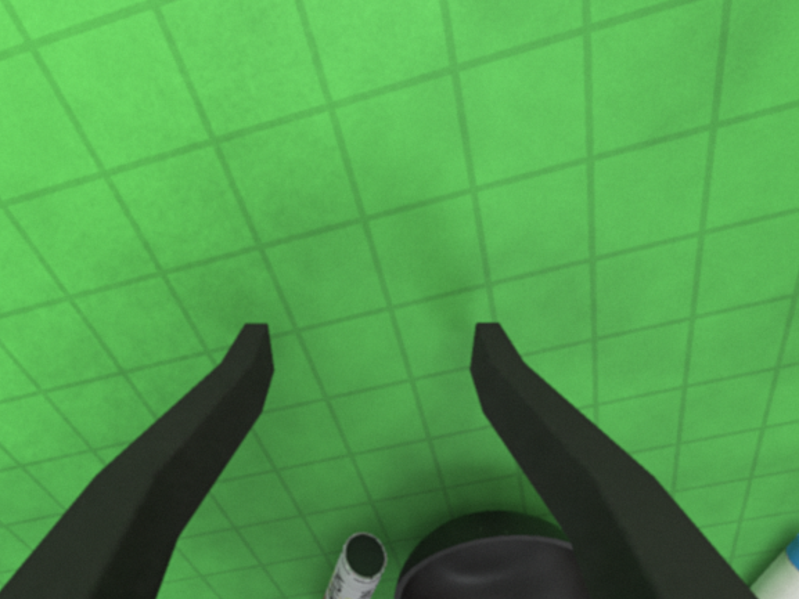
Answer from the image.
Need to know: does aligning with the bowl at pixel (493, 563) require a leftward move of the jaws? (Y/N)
N
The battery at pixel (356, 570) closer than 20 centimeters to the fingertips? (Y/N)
Y
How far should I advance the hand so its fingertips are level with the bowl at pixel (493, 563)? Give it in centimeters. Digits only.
1.2
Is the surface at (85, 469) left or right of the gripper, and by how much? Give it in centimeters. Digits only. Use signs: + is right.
-12.2
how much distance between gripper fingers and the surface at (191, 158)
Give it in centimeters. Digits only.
7.9
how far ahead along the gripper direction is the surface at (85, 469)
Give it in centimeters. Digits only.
0.9
